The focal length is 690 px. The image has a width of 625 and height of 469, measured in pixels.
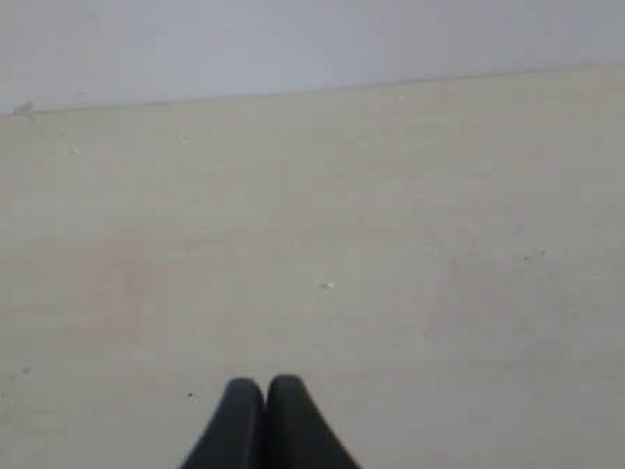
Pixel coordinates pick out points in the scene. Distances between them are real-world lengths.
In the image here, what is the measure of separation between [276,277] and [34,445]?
6.70 inches

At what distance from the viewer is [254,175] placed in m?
0.54

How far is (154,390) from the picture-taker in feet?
1.13

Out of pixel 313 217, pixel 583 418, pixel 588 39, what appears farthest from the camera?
pixel 588 39

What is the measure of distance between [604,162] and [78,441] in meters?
0.44

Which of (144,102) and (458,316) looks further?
(144,102)

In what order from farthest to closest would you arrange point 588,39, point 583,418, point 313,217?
point 588,39, point 313,217, point 583,418

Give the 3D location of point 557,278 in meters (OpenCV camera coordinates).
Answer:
(0.147, 0.027, 0.428)

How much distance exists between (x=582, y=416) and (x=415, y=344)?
86mm

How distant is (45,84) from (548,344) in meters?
0.49

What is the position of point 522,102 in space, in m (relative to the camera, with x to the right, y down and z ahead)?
(0.194, -0.122, 0.658)

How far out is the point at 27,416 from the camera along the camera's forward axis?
32.8cm

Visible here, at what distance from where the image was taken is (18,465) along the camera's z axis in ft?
0.99

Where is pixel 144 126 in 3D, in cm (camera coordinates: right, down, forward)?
(-15.3, -9.8, 61.8)

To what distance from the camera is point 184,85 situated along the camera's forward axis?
2.135 ft

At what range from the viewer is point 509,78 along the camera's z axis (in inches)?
27.82

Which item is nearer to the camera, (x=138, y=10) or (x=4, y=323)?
(x=4, y=323)

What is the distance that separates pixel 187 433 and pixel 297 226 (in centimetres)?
18.7

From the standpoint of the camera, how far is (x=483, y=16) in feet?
2.16

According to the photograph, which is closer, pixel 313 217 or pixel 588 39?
pixel 313 217

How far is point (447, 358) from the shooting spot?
14.45 inches

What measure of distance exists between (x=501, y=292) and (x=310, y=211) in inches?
5.66

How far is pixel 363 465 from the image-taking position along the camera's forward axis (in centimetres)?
30.9
